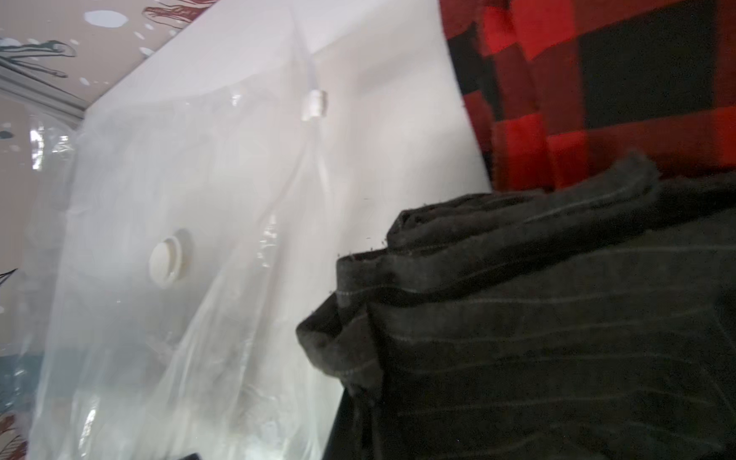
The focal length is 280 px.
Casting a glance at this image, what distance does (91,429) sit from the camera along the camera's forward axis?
0.345 metres

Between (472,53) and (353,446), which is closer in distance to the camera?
(353,446)

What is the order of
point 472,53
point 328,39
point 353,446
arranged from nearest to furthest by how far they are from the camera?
point 353,446, point 472,53, point 328,39

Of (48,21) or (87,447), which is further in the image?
(48,21)

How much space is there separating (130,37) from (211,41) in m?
0.231

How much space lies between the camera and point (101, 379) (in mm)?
353

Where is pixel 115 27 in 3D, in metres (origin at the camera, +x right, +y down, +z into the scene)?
(-0.403, -0.299, 0.438)

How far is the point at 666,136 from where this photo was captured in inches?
4.35

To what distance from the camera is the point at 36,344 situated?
50.1 centimetres

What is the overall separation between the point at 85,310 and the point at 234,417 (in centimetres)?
35.4

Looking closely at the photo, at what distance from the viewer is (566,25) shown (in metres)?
0.124

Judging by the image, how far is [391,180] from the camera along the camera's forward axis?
19.7 cm

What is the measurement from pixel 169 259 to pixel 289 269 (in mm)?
185

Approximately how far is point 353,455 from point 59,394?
59.6 centimetres

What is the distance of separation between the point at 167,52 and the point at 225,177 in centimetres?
27.0

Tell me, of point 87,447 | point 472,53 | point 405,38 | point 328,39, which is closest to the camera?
point 472,53

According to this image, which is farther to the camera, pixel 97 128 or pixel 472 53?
pixel 97 128

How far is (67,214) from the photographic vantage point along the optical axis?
509 mm

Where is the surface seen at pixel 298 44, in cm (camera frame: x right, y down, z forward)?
(-6.7, -16.5, 26.8)

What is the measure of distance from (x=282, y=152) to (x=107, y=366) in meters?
0.356

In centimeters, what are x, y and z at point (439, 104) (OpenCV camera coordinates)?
(4.7, -7.7, 18.9)

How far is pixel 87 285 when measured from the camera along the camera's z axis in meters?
0.417

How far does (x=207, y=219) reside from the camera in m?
0.294
